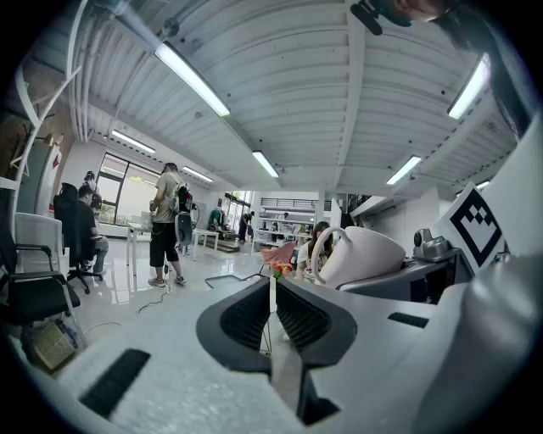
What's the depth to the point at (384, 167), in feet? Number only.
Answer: 8.0
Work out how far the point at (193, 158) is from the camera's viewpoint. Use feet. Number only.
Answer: 10.3
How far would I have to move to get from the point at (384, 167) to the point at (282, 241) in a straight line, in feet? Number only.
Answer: 11.8
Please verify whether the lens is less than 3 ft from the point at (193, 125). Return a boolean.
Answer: false
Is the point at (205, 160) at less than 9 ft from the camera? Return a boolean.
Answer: false
